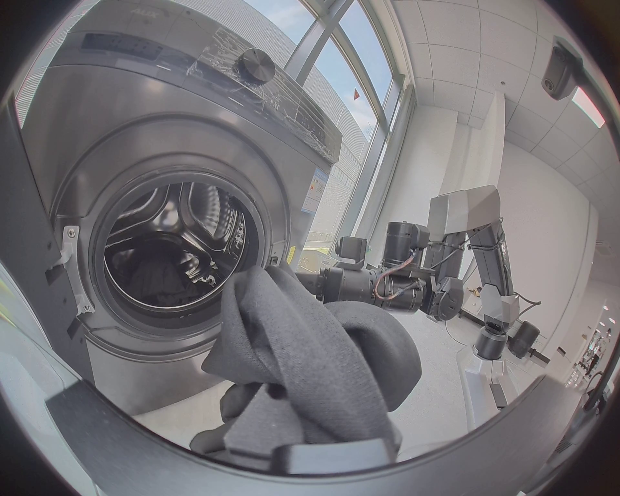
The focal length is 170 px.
Which one is deeper in the image, the surface at (348, 182) or the surface at (170, 194)? Use a full sentence. In terms of distance to the camera, between the surface at (170, 194) and the surface at (348, 182) the larger belongs to the surface at (348, 182).
Could you estimate how far the surface at (378, 200) is from the camera (m)? Use a full sentence. The estimated depth of the surface at (378, 200) from the camera is 2.117 m.
What distance separates the surface at (427, 306) from the camera (m)? Use a full sentence. The range from the camera to the surface at (427, 306) is 0.193 m.
